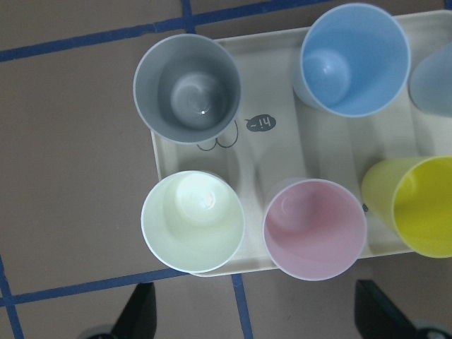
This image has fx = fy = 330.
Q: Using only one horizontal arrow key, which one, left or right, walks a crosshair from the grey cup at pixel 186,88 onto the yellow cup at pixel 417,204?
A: Right.
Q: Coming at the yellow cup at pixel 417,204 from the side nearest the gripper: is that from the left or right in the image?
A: Left.
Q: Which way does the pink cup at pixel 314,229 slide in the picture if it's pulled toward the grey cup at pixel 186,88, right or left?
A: Left.
